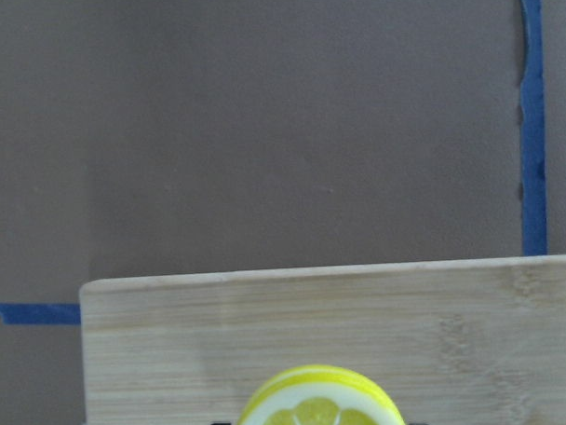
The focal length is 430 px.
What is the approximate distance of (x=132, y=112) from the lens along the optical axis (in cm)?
20.3

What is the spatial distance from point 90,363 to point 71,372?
0.028 metres

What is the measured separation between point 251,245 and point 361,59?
3.84 inches

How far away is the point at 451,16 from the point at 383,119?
0.054m

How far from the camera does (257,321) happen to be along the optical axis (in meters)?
0.178

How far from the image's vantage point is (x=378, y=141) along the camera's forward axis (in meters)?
0.192

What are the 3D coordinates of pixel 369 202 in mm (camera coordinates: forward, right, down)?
(192, 38, -4)

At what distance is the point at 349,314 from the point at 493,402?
0.066 metres

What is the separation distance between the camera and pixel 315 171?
0.638 feet

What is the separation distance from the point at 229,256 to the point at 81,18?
0.135 meters

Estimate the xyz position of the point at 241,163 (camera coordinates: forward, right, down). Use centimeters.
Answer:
(19.8, -1.9, -2.2)

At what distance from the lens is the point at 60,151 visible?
0.206 metres

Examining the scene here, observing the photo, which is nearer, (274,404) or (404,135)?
(274,404)

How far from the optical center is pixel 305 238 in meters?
0.194

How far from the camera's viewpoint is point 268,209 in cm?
19.6

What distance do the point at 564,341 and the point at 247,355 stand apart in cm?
12.5

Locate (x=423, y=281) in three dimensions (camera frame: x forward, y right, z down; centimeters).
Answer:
(17.2, 5.6, 2.8)

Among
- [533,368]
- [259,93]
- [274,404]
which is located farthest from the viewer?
[259,93]

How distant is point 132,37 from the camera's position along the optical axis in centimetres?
20.4

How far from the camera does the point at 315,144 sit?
0.638ft

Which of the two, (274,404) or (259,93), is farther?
(259,93)

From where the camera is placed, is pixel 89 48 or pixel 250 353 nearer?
pixel 250 353

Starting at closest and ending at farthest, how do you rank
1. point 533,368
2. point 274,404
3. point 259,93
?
point 274,404
point 533,368
point 259,93
